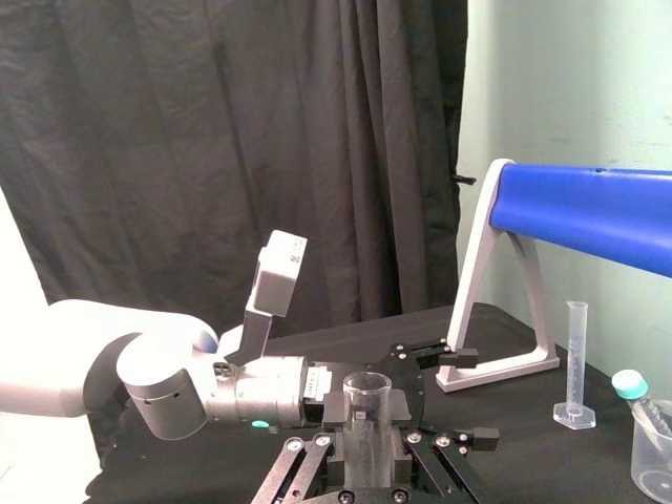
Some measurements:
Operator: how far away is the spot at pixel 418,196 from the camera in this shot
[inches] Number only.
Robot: 32.7
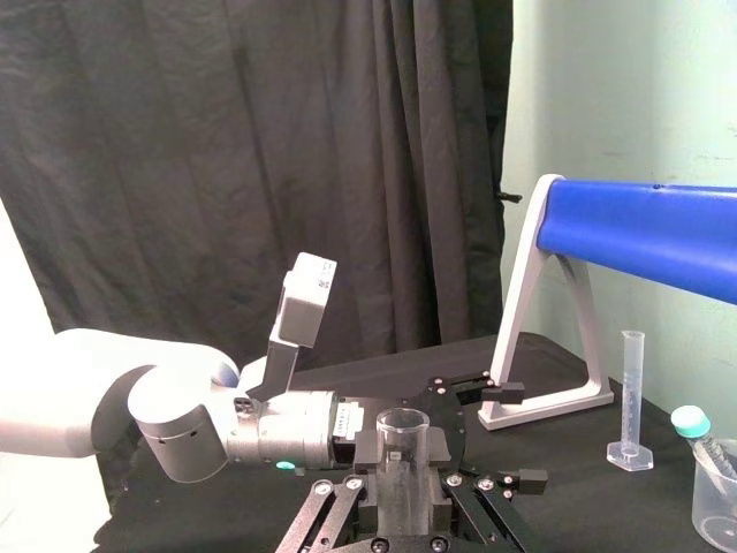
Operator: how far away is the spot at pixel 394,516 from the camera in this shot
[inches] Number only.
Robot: 5.6
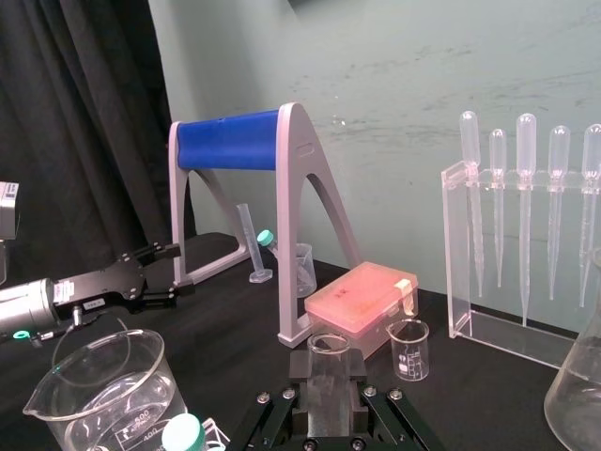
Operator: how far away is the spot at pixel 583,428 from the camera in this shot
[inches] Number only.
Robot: 11.1
